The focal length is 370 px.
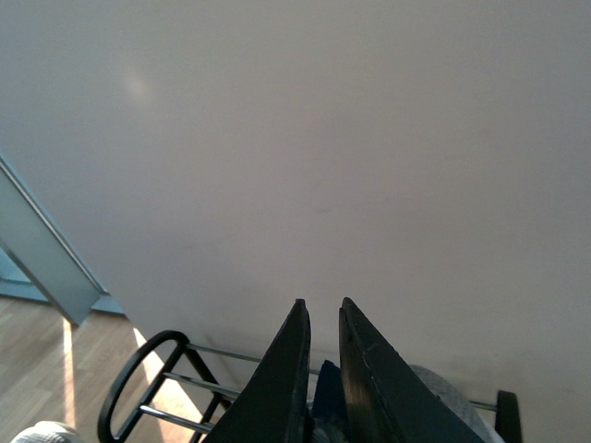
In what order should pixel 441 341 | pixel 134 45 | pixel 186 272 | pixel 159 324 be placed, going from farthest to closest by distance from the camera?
pixel 159 324 > pixel 186 272 > pixel 441 341 > pixel 134 45

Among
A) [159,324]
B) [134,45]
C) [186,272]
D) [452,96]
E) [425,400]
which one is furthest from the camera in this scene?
[159,324]

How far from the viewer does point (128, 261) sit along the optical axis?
606 mm

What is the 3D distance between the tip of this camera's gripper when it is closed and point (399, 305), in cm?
36.4

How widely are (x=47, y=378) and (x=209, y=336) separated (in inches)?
54.94

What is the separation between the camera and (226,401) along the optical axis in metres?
0.727

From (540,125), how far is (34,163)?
0.624m

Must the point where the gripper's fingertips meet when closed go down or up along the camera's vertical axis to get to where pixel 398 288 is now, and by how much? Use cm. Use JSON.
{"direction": "down", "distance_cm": 5.0}

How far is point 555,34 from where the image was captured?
0.775 feet

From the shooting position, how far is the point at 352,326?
85 millimetres

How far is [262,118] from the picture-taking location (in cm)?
35.0

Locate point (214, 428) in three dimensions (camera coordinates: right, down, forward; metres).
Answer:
(-0.013, 0.032, 0.057)

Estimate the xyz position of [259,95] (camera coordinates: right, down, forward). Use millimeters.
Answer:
(-33, -119, 336)

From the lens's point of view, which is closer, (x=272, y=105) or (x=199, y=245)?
(x=272, y=105)

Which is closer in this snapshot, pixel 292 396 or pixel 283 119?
pixel 292 396

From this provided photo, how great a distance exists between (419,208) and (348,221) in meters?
0.075

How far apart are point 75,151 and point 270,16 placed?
33.8cm

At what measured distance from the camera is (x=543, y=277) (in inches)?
13.74

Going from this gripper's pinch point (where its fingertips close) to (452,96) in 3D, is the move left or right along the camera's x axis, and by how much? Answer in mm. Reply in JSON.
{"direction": "right", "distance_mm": 113}

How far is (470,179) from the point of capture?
316 millimetres

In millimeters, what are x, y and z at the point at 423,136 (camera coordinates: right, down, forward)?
(107, -75, 307)

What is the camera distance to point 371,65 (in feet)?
0.942

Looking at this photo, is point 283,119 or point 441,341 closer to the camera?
point 283,119

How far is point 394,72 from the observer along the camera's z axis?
0.932 feet

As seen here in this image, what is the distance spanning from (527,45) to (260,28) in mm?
196

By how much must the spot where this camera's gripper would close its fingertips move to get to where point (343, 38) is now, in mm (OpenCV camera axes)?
(29, -167, 181)

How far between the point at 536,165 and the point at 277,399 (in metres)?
0.311
